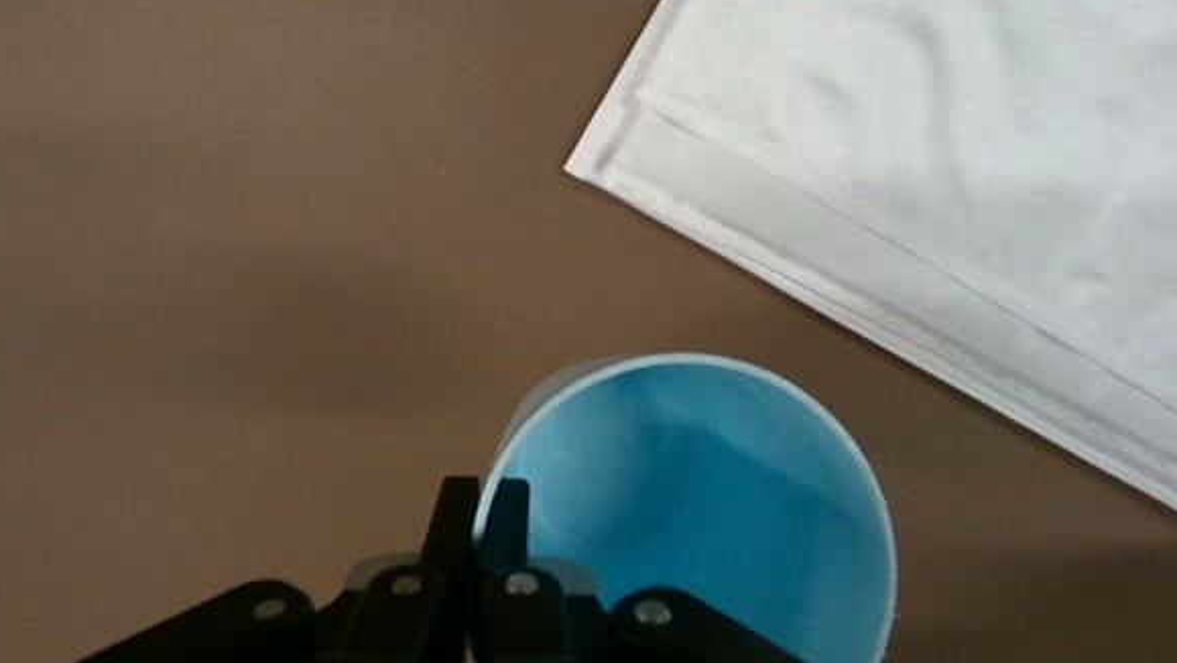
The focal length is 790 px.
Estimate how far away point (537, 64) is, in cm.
33.7
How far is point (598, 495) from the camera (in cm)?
20.8
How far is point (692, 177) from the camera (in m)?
0.339
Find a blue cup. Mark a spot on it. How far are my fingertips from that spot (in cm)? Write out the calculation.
Where the fingertips would meet: at (483, 546), depth ~ 16.4 cm
Blue cup: at (692, 472), depth ~ 20.1 cm
Forward = object depth - fingertip depth = 20.1 - 16.4 = 3.7 cm
Right of the fingertips ~ 5.1 cm
Down from the fingertips ~ -0.5 cm
Total distance = sqrt(forward**2 + right**2 + down**2) = sqrt(3.7**2 + 5.1**2 + (-0.5)**2) = 6.3 cm
